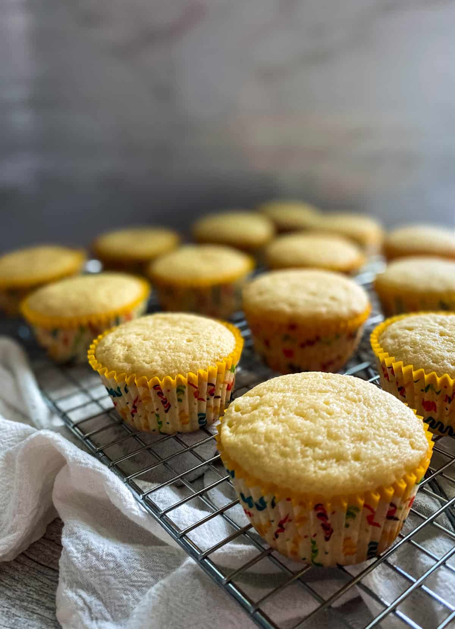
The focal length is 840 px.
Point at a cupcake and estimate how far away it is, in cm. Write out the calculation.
Pixel: (323, 465)
Edges: (225, 415), (410, 506)
Apparent size = sqrt((410 - 225)**2 + (506 - 415)**2) = 206 px
True size ~ 6.7 cm
Distance = focal length * true size / apparent size = 840 * 6.7 / 206 = 27.3 cm
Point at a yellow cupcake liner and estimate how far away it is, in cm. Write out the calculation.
Pixel: (326, 517)
Edges: (244, 512), (405, 519)
Apparent size = sqrt((405 - 244)**2 + (519 - 512)**2) = 161 px
True size ~ 5.2 cm
Distance = focal length * true size / apparent size = 840 * 5.2 / 161 = 27.1 cm
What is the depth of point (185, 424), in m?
0.34
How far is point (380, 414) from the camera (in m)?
0.29
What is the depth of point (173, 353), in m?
0.34
